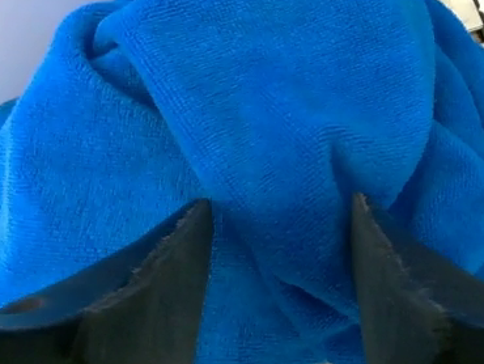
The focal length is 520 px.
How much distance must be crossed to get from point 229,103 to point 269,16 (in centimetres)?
3.0

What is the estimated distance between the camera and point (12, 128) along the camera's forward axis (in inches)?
6.80

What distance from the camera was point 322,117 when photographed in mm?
142

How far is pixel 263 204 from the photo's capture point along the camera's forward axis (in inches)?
5.54

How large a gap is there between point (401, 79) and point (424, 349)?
0.333ft

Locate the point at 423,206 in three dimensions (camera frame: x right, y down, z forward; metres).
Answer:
(0.056, 0.008, 0.157)

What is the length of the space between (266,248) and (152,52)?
0.063 m

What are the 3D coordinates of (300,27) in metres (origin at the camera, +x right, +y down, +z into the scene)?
(0.017, -0.046, 0.150)

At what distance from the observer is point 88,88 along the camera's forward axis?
165 mm

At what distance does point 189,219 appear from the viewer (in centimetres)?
12.6

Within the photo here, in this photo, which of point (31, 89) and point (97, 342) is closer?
point (97, 342)

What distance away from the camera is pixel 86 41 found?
0.560 feet

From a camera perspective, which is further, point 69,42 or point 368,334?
point 69,42

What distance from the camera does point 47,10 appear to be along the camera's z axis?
210 millimetres

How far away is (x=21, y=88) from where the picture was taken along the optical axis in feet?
0.856

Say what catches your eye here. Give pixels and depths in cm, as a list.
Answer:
- blue towel [269, 59]: 14.8 cm

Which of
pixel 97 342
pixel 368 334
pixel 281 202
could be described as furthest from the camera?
pixel 281 202

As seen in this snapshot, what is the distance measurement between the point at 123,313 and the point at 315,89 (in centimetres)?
8.9
